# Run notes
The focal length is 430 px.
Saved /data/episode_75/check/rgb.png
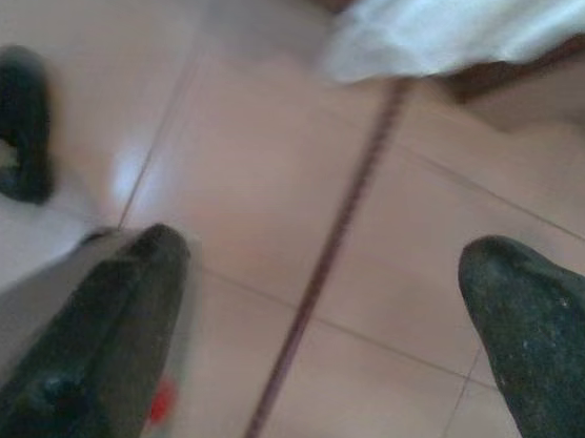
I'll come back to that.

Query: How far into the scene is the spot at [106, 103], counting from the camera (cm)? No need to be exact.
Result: 59 cm
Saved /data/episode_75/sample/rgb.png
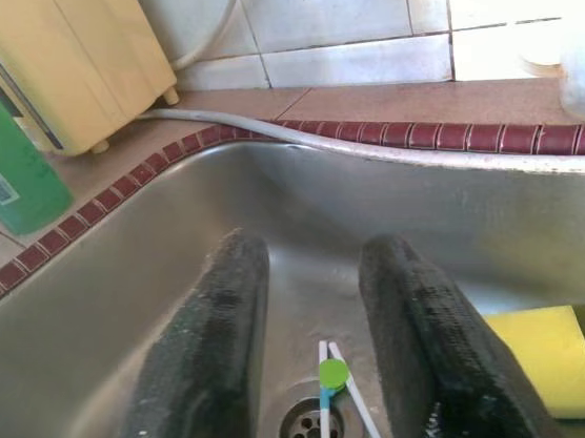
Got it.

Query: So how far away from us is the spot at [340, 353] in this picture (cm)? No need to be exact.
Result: 35 cm
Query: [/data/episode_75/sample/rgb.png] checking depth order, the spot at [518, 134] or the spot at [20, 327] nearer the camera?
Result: The spot at [518, 134]
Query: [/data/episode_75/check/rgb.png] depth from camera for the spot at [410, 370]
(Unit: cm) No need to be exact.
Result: 68 cm
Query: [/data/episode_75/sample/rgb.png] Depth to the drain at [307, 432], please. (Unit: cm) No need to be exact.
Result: 32 cm
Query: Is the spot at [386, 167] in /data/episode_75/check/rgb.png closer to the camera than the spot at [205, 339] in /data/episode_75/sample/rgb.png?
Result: No
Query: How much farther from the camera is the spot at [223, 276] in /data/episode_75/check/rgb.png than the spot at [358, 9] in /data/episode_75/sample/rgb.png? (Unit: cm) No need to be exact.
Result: 29 cm
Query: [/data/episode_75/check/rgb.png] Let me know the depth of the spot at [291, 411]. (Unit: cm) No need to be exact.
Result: 66 cm
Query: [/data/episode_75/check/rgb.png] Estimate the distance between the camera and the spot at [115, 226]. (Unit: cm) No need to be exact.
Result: 60 cm
